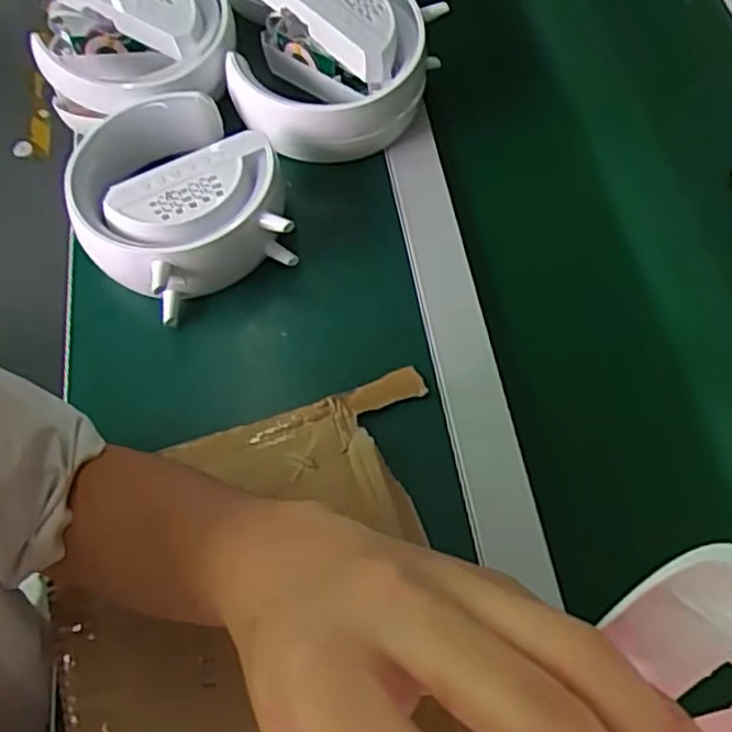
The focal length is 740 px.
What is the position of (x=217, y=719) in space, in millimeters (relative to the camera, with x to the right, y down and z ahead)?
(-80, 189, 395)

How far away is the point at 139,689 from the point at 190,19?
471mm

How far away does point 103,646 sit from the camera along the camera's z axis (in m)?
0.410

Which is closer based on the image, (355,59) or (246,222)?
(246,222)

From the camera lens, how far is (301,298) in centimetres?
52.2

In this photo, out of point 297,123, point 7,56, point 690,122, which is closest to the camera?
point 297,123

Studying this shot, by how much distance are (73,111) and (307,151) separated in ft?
0.612

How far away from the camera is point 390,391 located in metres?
0.487

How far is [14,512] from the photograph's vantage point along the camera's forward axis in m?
0.330

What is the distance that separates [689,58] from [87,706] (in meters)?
0.802

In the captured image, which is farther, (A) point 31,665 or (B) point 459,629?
(A) point 31,665

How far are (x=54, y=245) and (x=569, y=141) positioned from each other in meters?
1.174

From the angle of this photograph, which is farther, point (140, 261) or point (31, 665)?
point (140, 261)

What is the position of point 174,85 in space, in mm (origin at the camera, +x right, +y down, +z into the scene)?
(-142, -208, 548)

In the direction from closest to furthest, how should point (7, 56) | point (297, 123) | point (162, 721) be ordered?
point (162, 721), point (297, 123), point (7, 56)

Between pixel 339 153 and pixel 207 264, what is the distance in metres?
0.147

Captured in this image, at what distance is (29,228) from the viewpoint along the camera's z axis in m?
1.515

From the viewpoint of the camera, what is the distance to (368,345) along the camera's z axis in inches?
19.68

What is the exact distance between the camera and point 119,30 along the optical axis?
584 mm

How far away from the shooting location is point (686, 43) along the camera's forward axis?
2.523 feet

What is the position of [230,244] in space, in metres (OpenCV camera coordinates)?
(-0.092, -0.082, 0.501)

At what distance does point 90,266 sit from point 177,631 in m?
0.258

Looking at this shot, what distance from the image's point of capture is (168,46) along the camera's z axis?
578mm
